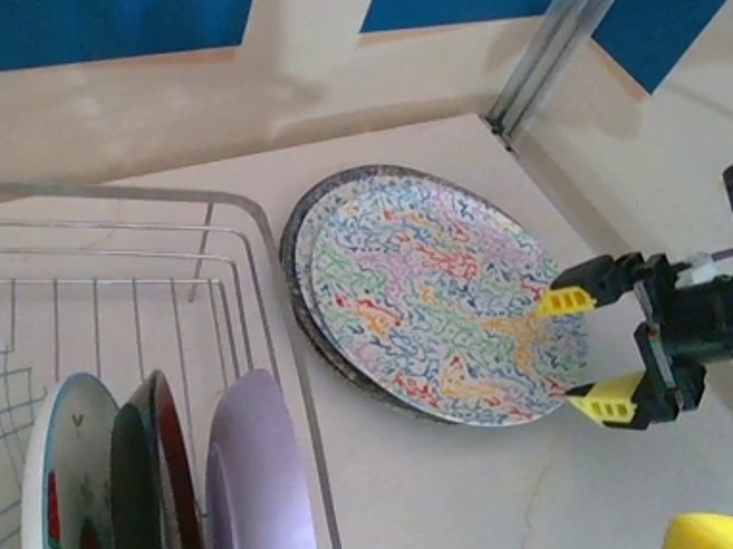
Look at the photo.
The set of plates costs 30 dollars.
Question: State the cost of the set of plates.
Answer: The set of plates costs 30 dollars.

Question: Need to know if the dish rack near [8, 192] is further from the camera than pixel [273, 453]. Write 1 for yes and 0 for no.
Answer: 1

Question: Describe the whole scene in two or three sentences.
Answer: A stack of plates, topped by one with a colourful squiggly pattern, sits on a pale surface near a corner. To the left is a metal wire rack holding several upright dishes, including a light purple one. A black gripper with yellow fingertips reaches in from the right, and the walls behind have blue patches.

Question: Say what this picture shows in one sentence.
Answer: A robot gripper with yellow fingertips is at the edge of a stack of plates on a pale countertop, beside a wire dish rack holding more dishes.

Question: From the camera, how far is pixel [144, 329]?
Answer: Roughly 564 mm from the viewpoint.

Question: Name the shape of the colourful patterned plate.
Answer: Round

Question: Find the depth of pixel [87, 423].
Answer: It's 374 mm away.

